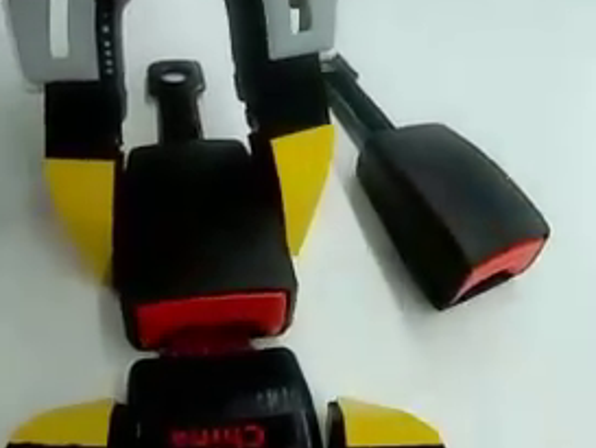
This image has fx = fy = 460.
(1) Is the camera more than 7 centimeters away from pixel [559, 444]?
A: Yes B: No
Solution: A
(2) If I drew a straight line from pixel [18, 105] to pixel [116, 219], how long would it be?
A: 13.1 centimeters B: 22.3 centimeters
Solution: A
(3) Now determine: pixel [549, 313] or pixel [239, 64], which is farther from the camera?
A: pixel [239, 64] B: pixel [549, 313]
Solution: B
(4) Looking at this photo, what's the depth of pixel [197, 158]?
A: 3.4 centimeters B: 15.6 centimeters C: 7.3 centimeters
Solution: B
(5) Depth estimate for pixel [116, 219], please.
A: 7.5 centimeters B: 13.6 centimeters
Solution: B
